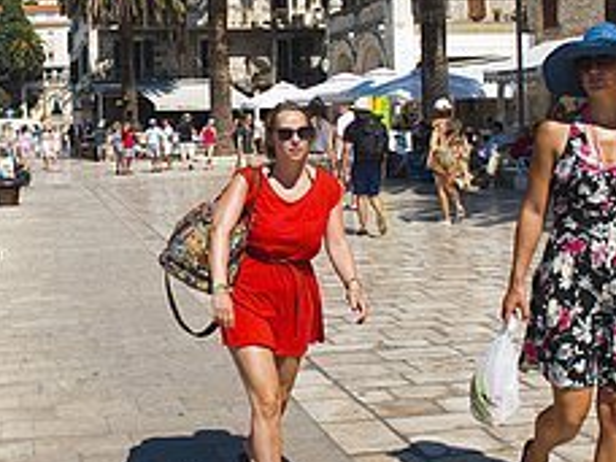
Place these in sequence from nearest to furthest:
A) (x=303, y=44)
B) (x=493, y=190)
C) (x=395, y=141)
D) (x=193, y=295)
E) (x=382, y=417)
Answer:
1. (x=382, y=417)
2. (x=193, y=295)
3. (x=493, y=190)
4. (x=395, y=141)
5. (x=303, y=44)

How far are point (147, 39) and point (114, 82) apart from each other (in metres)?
3.85

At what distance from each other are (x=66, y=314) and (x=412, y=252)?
206 inches

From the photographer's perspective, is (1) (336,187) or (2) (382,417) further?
(2) (382,417)

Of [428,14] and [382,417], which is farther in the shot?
[428,14]

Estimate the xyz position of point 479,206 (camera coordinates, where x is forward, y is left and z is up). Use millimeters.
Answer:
(21608, -2852, 437)

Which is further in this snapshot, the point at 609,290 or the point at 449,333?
the point at 449,333

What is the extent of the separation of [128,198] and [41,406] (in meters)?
20.1

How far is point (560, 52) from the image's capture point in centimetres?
512

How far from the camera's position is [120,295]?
12.6 meters

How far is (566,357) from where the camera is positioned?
4804 mm

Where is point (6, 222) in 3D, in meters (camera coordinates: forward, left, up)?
(22.37, 5.54, 0.11)

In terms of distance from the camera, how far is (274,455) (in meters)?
5.16

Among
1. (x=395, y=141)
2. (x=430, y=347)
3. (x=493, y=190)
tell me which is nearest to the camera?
(x=430, y=347)

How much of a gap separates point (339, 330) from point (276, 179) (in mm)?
5183

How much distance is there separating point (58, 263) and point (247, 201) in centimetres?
1087

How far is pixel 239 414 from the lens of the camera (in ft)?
24.7

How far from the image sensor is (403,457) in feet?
21.4

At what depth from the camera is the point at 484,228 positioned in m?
18.1

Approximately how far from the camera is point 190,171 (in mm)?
39158

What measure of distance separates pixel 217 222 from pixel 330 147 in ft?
54.1

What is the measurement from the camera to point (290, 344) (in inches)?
203

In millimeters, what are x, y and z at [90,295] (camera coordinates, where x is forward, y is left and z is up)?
(12687, 2238, -682)
